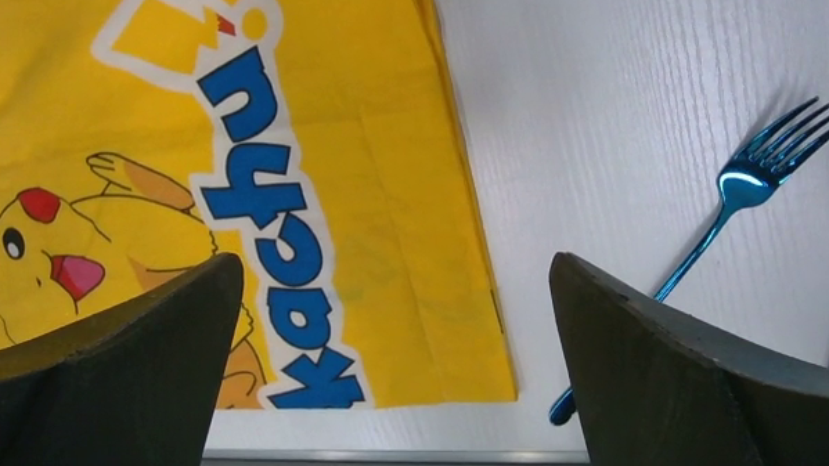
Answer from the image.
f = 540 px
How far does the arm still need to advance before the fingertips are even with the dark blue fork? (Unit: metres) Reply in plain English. I'd say 0.080 m.
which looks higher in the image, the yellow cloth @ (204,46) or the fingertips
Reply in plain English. The yellow cloth @ (204,46) is higher in the image.
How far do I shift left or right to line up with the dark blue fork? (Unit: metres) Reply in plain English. Roughly 0.161 m right for the dark blue fork.
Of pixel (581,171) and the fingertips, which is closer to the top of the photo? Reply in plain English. Pixel (581,171) is closer to the top edge than the fingertips.
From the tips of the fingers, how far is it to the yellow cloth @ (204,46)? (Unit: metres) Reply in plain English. Roughly 0.209 m.
